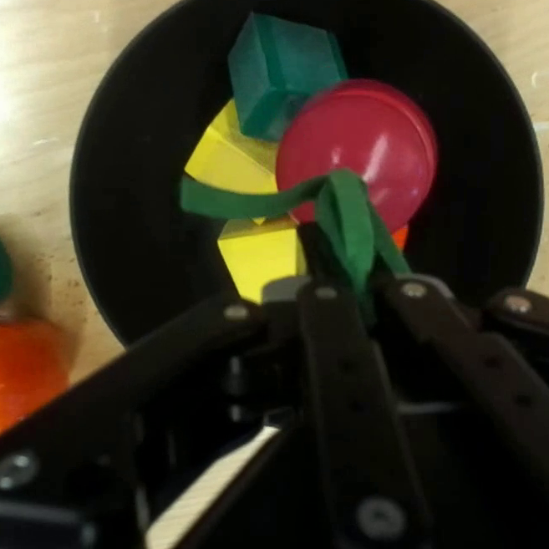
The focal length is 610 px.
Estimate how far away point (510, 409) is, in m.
0.084
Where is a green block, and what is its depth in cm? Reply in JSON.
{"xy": [287, 73], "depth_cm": 22.4}
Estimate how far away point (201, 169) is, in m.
0.267
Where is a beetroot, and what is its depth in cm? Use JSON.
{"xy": [363, 139], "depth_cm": 21.0}
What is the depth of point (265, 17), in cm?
23.4
